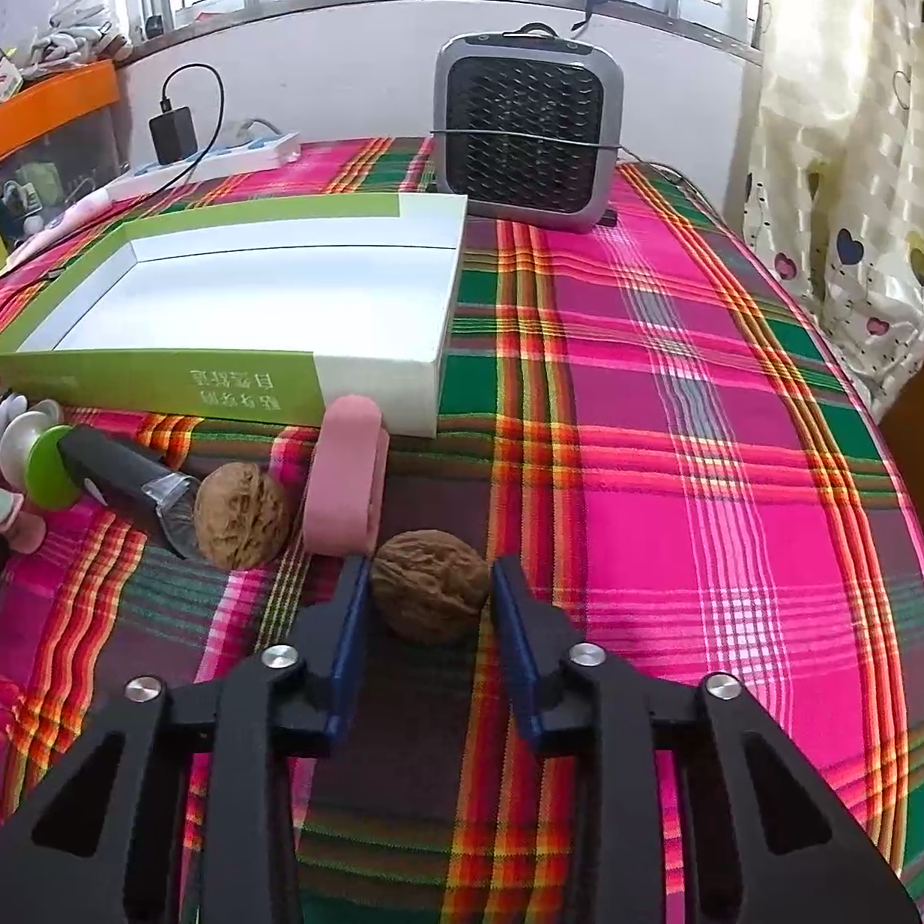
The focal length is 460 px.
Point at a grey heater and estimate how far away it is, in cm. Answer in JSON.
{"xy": [527, 106], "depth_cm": 20.9}
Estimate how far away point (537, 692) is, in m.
0.071
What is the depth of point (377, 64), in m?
0.436
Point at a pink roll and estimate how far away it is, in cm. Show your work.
Position in the image: (345, 488)
Edge pixels: (310, 471), (383, 480)
Size in pixels = √((383 - 310)² + (480 - 471)²) = 74 px
Actual size ≈ 2.1 cm
Depth = focal length · actual size / size in pixels = 460 · 2.1 / 74 = 13.1 cm
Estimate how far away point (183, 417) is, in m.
0.169
